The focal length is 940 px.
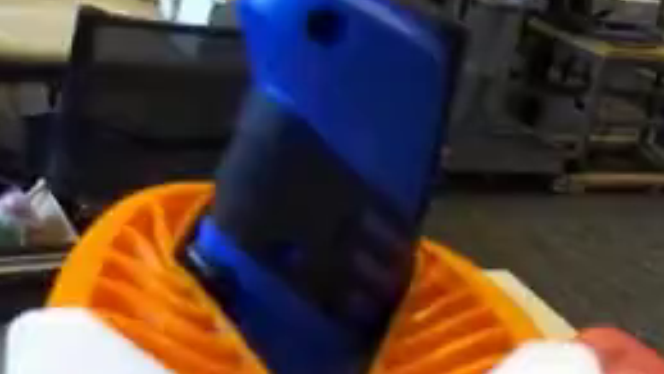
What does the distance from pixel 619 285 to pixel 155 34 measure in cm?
226.9

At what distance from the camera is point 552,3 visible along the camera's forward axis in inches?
181.45

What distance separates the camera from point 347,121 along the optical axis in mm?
167

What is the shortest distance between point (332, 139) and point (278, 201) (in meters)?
0.015

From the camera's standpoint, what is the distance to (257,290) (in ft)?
0.567

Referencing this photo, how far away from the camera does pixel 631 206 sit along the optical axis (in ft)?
14.616

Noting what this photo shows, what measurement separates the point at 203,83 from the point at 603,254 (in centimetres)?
230.5

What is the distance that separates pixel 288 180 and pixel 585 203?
4364 mm

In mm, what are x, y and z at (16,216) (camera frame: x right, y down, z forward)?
(-366, 34, 1082)

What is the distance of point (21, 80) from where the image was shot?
7.141ft

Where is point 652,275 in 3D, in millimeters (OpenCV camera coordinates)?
(1260, 349, 3716)

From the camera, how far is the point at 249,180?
0.562 ft

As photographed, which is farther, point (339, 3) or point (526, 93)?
point (526, 93)

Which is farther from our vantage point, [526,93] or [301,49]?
[526,93]

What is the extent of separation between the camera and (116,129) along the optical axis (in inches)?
75.63

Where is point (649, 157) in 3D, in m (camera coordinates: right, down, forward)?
(1.643, -0.153, 4.881)

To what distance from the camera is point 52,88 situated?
2.181m

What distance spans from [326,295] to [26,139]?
6.520 feet

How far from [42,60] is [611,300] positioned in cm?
220.7

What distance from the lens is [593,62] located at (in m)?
4.313
